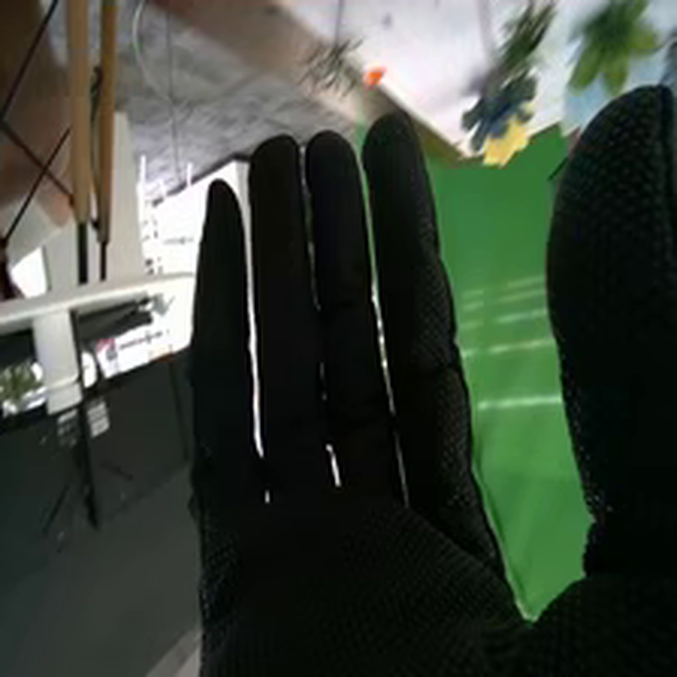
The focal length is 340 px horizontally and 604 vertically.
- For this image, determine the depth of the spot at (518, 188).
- approx. 1144 mm
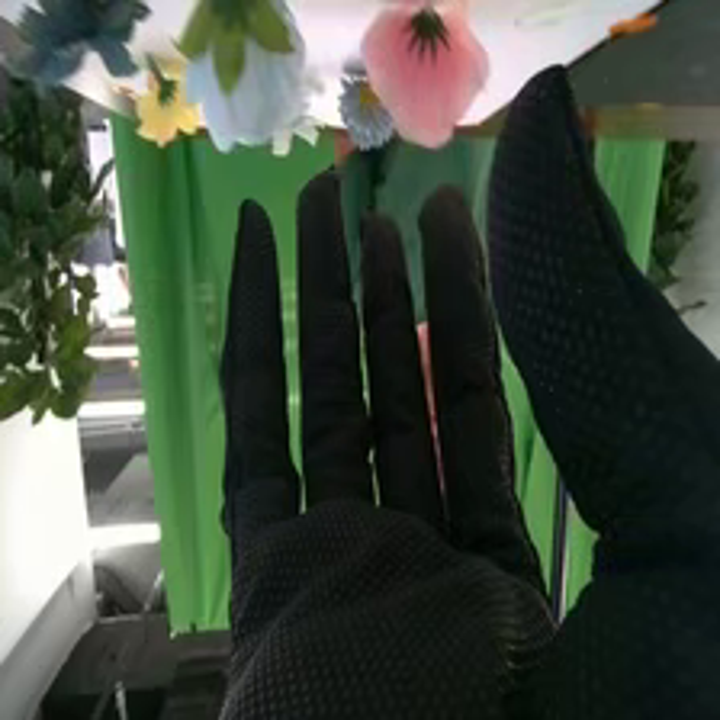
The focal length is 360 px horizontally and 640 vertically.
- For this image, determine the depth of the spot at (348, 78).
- approx. 219 mm
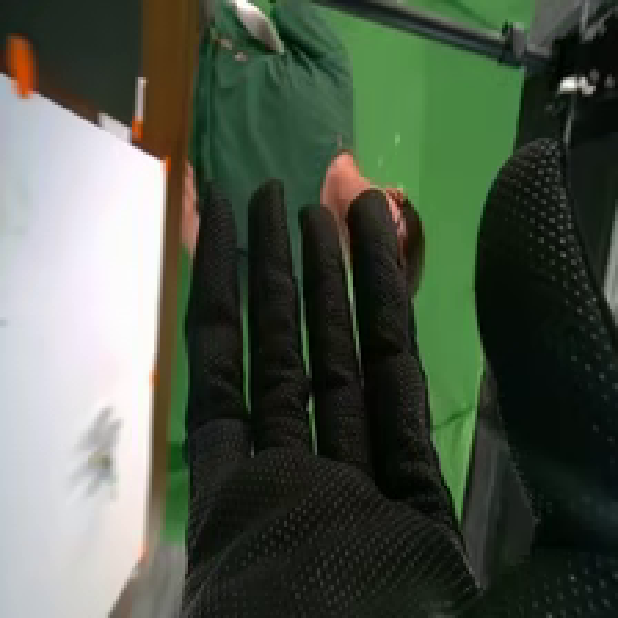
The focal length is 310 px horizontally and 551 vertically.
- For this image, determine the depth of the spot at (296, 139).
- approx. 792 mm
